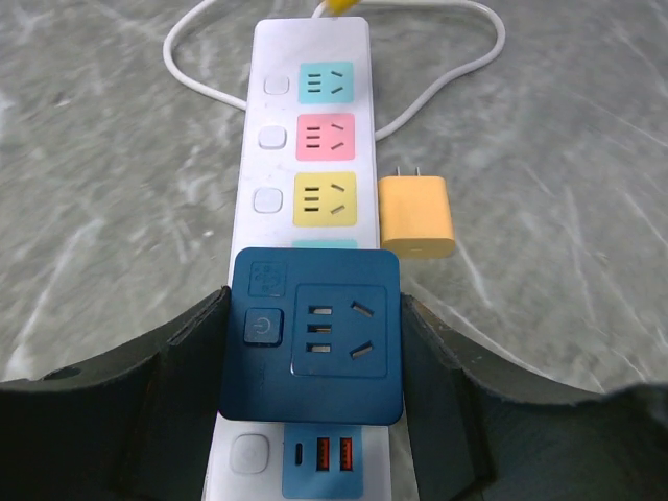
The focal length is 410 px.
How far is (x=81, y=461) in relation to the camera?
62mm

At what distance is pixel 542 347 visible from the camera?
22.9cm

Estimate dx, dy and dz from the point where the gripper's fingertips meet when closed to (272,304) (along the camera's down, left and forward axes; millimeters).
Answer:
(0, 14, -10)

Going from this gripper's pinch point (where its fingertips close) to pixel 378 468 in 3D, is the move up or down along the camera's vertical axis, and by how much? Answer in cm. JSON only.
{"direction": "down", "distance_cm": 7.4}

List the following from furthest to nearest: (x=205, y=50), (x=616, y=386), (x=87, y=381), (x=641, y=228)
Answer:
1. (x=205, y=50)
2. (x=641, y=228)
3. (x=616, y=386)
4. (x=87, y=381)

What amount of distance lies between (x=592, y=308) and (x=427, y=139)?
15.0cm

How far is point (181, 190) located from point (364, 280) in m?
0.172

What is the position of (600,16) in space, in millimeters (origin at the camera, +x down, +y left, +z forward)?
(-205, -232, 349)

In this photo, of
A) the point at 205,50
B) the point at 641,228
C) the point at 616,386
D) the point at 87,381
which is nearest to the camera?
the point at 87,381

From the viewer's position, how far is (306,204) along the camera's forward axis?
0.218 metres

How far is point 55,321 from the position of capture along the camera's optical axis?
227 mm

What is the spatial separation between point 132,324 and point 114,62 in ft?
0.694

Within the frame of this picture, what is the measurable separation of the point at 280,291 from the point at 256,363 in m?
0.025

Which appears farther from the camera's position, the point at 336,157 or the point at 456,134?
the point at 456,134

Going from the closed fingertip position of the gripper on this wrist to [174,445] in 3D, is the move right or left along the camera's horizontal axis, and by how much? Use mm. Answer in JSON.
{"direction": "left", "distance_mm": 31}

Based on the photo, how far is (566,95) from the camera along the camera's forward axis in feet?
1.015

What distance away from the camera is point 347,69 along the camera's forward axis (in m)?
0.254

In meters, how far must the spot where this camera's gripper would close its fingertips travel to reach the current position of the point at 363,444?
0.072

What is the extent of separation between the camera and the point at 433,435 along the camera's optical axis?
0.097 m

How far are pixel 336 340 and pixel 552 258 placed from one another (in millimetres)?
182

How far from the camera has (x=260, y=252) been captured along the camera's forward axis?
0.147 meters

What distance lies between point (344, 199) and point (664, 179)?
0.232 meters

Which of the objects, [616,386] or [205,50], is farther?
[205,50]

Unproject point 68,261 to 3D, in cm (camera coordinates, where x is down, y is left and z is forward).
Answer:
(0.5, 15.8, 24.2)

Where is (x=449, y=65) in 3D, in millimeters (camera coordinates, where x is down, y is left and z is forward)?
(-148, -92, 320)

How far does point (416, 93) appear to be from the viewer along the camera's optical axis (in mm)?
306

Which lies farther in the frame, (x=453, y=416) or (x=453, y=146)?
(x=453, y=146)
